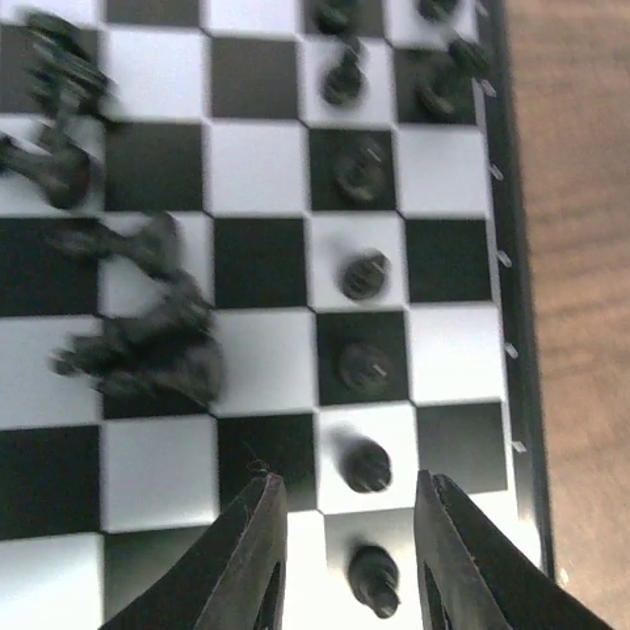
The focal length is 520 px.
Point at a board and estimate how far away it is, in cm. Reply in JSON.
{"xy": [64, 495], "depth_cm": 14.8}
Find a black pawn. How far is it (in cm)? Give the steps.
Pixel: (372, 571)
Opposite edges: (349, 583), (398, 581)
Span in the image = √((398 - 349)² + (583 - 581)²) = 49 px
True span ≈ 1.5 cm
Depth = focal length × true span / span in the image = 520 × 1.5 / 49 = 15.9 cm
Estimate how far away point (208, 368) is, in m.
0.142
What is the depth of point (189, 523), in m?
0.153
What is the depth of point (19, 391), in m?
0.149
